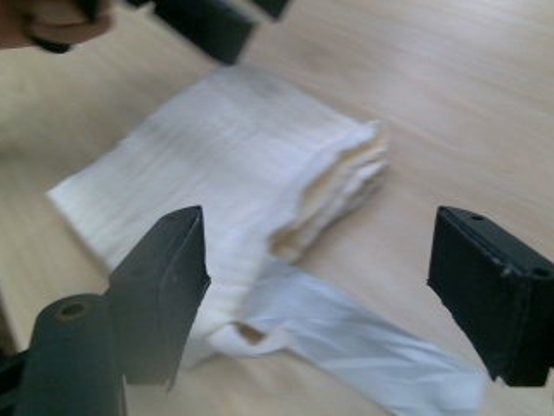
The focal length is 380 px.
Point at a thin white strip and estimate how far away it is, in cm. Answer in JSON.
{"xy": [343, 338], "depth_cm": 15.2}
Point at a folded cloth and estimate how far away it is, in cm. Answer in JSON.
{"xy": [239, 163], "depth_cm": 22.6}
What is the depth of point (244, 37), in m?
0.156
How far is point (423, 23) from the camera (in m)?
0.283
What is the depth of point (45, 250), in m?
0.213
